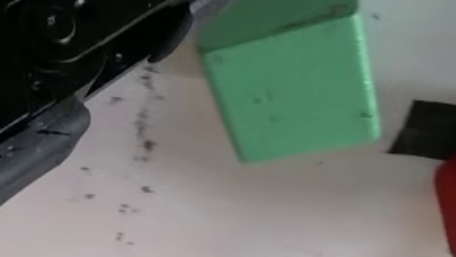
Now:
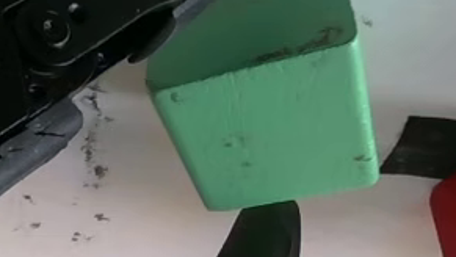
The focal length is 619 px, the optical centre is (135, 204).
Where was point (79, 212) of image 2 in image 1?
[128, 184]
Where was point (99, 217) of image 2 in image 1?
[146, 189]
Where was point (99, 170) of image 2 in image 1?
[148, 144]
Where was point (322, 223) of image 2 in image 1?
[340, 203]
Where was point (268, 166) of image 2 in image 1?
[290, 122]
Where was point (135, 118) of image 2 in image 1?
[181, 96]
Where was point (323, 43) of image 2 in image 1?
[331, 15]
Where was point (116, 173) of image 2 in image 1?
[163, 148]
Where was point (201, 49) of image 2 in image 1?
[239, 22]
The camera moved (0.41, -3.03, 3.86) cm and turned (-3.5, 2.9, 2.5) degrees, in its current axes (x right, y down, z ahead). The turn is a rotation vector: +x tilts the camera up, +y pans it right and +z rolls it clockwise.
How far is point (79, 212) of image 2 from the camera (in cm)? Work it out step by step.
Match in image 1: (128, 184)
Lens distortion: small
Corrected for the turn = (128, 184) rotated by (3.5, -2.9, -2.5) degrees = (95, 147)
Disparity in y = 147 - 212 = -65 px
Pixels from centre = 147 - 204 = -57 px
Depth = (focal length * move down - pixels from centre * move ahead) / disparity = (619 * (-3.03) - (-57) * 3.86) / (-65) = (-1875.57 - (-220.02)) / (-65) = -1655.55 / (-65) = 25.5 cm
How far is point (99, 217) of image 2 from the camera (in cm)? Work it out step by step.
Match in image 1: (146, 189)
Lens distortion: small
Corrected for the turn = (146, 189) rotated by (3.5, -2.9, -2.5) degrees = (113, 151)
Disparity in y = 151 - 217 = -66 px
Pixels from centre = 151 - 204 = -53 px
Depth = (focal length * move down - pixels from centre * move ahead) / disparity = (619 * (-3.03) - (-53) * 3.86) / (-66) = (-1875.57 - (-204.58)) / (-66) = -1670.99 / (-66) = 25.3 cm
